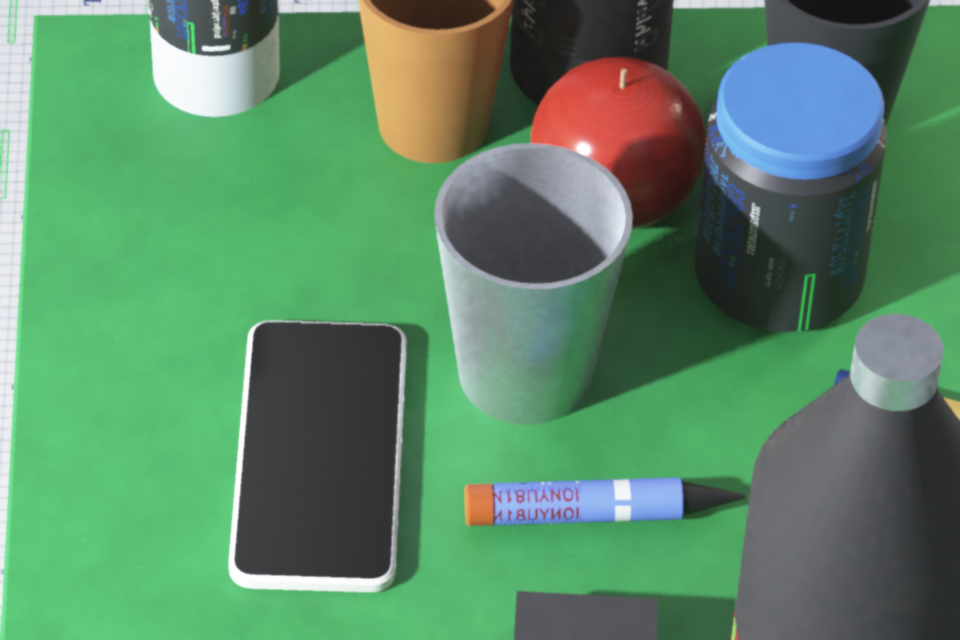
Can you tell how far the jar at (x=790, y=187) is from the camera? 1.61m
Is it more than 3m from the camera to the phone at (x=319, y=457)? No
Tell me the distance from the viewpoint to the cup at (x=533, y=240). 1.65m
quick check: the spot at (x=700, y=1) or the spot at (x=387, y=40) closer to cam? The spot at (x=387, y=40)
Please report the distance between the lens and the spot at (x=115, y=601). 1.58m
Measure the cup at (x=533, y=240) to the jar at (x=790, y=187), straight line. 0.12m
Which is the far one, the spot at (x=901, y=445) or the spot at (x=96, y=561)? The spot at (x=96, y=561)
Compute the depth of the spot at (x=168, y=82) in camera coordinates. 1.76m
